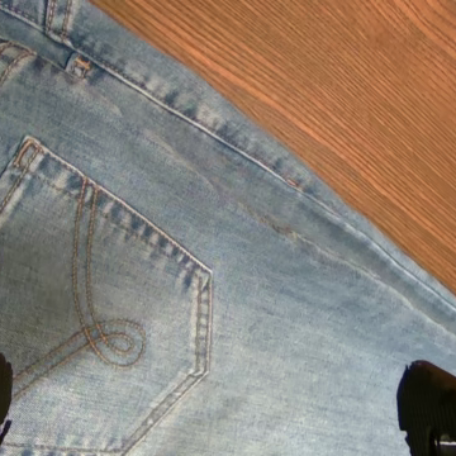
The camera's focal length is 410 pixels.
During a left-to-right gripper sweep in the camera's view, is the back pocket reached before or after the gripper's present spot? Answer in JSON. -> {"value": "before"}
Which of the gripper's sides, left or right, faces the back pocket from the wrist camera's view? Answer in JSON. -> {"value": "left"}
